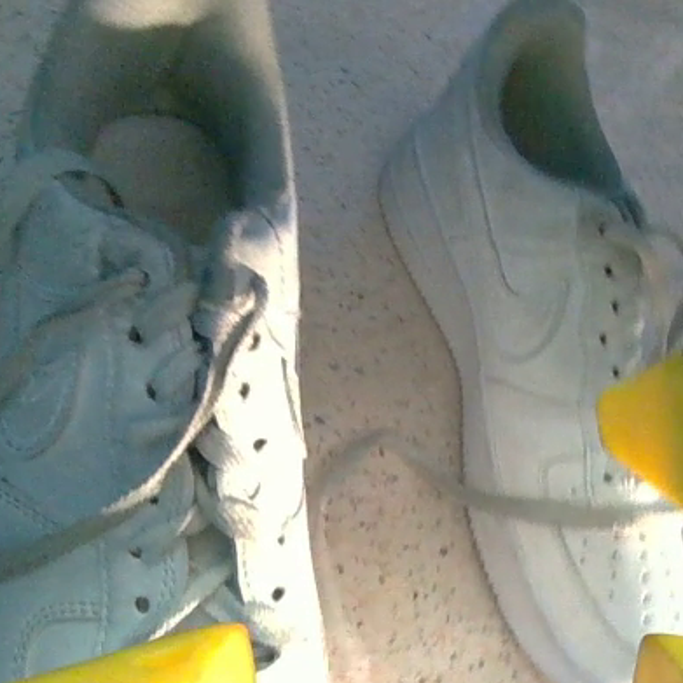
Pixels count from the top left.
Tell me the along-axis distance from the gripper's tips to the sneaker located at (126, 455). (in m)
0.071 metres more.
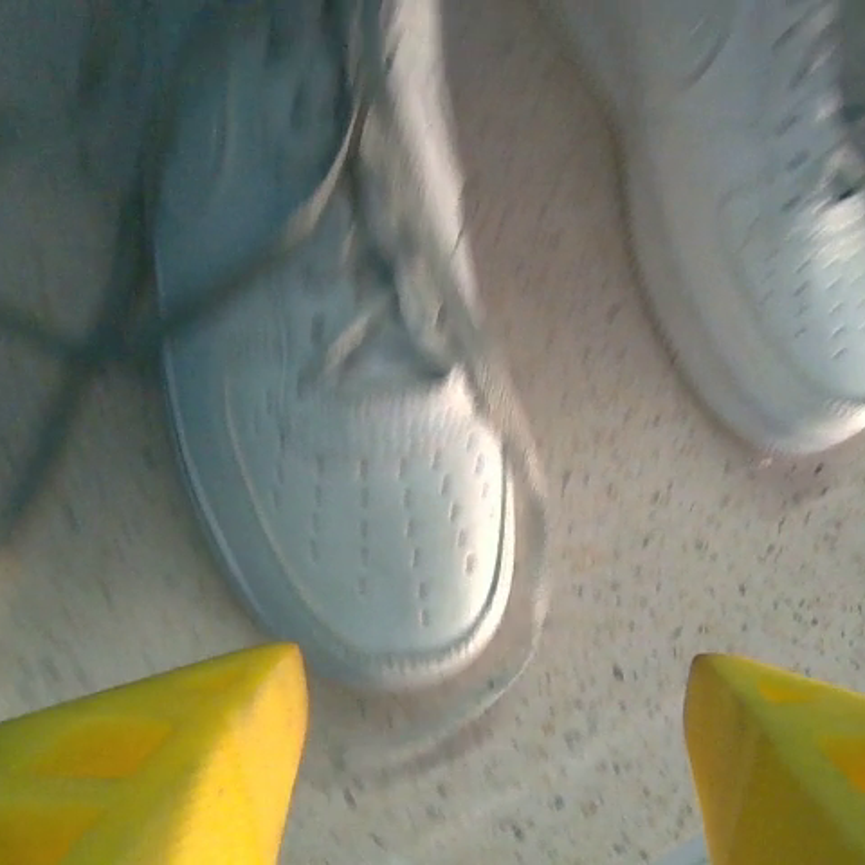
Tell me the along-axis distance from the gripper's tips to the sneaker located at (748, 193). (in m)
0.179 metres more.
